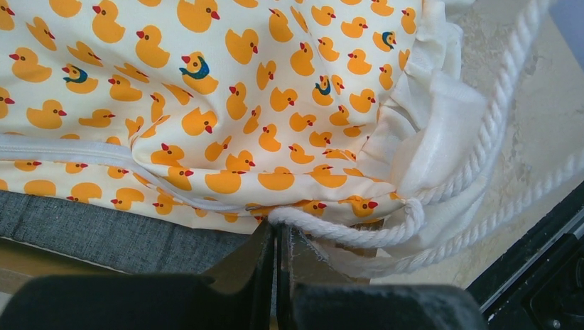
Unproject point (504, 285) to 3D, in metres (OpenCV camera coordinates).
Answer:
(0.246, 0.140, 0.343)

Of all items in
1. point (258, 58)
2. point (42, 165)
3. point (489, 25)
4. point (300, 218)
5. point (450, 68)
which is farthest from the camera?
point (489, 25)

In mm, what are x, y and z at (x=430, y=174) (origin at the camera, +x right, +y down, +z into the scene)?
(55, 4, 121)

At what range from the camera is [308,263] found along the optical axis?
0.09 meters

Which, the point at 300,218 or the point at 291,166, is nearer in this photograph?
the point at 300,218

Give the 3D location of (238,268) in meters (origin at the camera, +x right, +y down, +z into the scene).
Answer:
(-0.014, 0.028, 0.082)

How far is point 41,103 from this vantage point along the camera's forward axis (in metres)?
0.15

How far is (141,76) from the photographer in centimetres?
13.7

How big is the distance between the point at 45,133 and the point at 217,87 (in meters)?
0.10

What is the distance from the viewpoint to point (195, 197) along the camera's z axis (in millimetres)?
139

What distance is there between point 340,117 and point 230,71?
7.8cm

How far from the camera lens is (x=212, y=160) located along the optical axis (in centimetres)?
14.6

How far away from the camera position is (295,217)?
118mm

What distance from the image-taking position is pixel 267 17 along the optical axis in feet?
0.45

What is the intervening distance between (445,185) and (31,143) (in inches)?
7.88

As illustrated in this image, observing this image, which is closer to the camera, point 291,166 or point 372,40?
point 291,166

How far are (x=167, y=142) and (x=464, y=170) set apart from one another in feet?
0.40

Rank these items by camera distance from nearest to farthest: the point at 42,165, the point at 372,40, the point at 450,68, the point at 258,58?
the point at 258,58 → the point at 42,165 → the point at 372,40 → the point at 450,68

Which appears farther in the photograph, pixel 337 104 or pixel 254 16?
pixel 337 104

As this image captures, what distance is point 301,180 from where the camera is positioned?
0.413ft

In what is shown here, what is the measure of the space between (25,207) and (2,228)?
0.01 metres

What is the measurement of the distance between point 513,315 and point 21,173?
0.46 m

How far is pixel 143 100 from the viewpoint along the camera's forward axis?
0.519ft
